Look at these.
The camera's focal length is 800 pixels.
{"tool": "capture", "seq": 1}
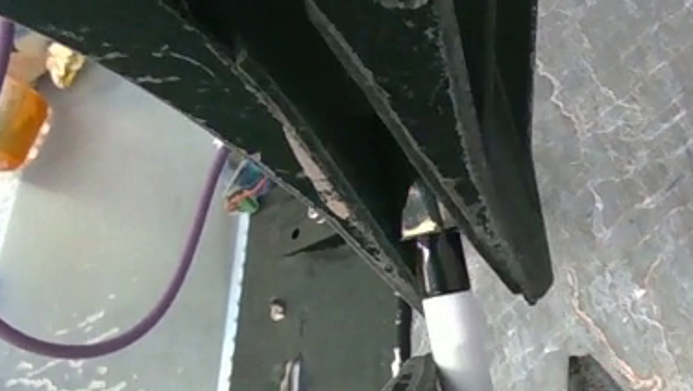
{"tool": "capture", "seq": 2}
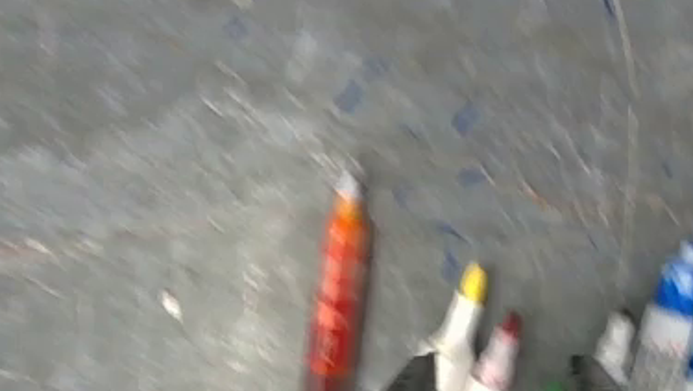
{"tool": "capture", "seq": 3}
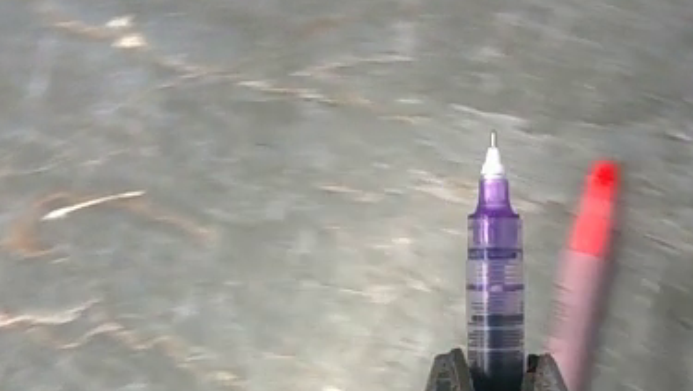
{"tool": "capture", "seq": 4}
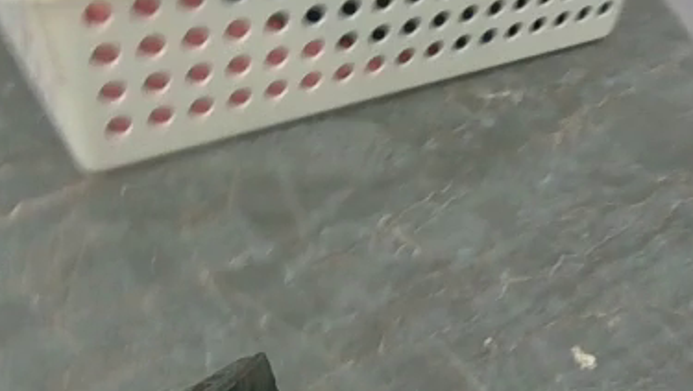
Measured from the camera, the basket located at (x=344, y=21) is 32 cm away.
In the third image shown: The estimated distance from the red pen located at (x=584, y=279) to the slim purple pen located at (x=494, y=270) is 9 cm.
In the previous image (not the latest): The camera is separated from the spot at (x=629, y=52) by 21 cm.
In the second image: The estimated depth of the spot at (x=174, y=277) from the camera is 20 cm.
